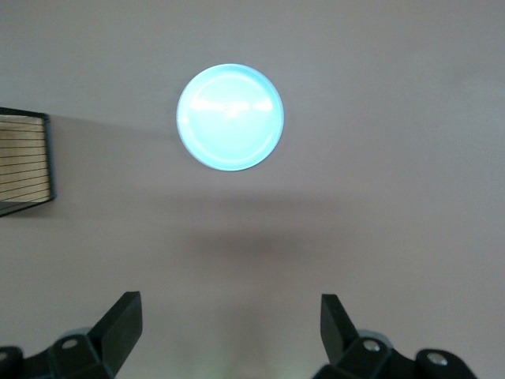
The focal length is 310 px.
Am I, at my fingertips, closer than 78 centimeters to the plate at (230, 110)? yes
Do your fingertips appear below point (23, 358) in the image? no
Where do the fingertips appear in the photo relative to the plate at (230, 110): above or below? below
